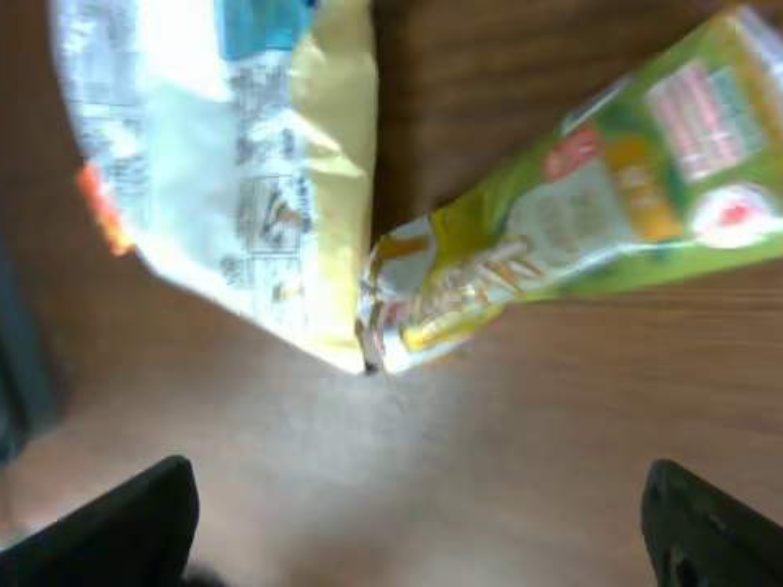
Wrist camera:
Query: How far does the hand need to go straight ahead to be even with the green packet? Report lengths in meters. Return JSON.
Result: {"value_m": 0.047}
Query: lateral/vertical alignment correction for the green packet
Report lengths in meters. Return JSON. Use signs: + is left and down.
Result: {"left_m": -0.059, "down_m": -0.043}
